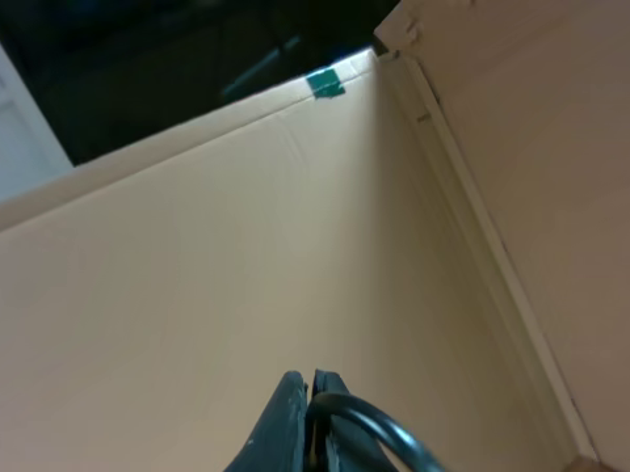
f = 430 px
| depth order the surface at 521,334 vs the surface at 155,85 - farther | The surface at 155,85 |
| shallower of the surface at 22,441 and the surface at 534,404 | The surface at 22,441 |
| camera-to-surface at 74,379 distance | 491 mm |
